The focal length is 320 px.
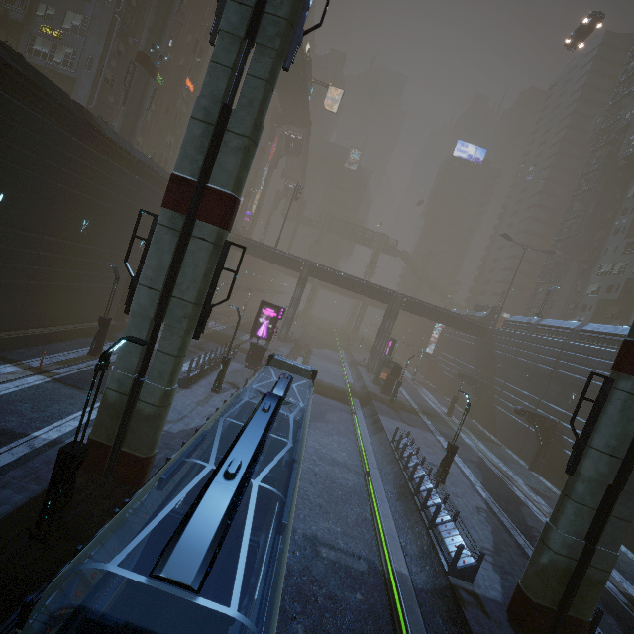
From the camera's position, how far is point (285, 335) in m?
45.2

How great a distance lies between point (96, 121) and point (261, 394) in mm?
20793

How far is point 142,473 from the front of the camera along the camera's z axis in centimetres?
1060

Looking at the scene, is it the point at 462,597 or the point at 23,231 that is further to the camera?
the point at 23,231

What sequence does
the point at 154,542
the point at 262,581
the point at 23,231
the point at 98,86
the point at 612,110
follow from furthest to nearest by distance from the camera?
the point at 612,110 > the point at 98,86 > the point at 23,231 > the point at 262,581 > the point at 154,542

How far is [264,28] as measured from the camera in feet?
31.2

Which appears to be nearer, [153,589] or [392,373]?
[153,589]

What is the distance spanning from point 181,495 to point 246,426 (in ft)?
7.04

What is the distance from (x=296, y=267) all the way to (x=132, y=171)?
2324 cm

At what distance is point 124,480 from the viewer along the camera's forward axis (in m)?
10.5

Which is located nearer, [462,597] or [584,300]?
[462,597]

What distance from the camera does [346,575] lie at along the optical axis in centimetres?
1162

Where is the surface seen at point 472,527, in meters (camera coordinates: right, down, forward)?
(7.63, 10.36, 15.60)

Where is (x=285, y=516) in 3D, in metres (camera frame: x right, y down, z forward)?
(-0.54, 3.47, 5.52)

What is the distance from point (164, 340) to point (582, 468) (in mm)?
14072

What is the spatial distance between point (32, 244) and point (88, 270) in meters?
4.98

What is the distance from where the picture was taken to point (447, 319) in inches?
1727

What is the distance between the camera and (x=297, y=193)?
152 feet

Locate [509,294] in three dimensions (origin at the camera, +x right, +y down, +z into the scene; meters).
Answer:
(43.76, -5.06, 72.00)

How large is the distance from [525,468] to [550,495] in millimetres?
4568

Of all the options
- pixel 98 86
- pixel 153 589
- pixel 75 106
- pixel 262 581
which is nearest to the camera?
pixel 153 589

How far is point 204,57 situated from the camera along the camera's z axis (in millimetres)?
45438

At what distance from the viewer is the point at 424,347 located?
65562mm
